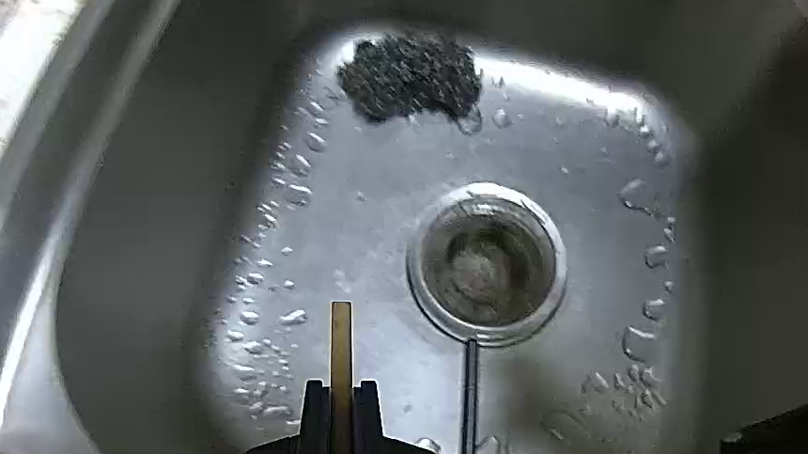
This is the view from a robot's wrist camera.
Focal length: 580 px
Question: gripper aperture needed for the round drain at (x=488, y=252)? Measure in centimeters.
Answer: That'd be about 11.4 centimeters.

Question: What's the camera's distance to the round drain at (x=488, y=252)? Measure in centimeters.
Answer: Roughly 40.8 centimeters.

